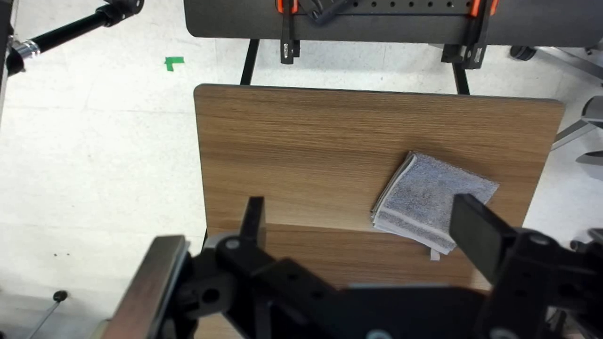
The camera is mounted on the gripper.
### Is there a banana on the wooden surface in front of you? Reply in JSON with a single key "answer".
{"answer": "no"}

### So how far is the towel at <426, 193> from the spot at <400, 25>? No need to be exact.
That's roughly 0.3 m.

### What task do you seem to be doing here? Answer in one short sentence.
I seem to be handling or folding a grey cloth on a wooden tabletop.

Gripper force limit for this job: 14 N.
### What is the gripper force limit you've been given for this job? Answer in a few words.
14 N

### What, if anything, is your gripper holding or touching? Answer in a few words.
Nothing that can be seen

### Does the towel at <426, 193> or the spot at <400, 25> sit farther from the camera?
My answer is the towel.

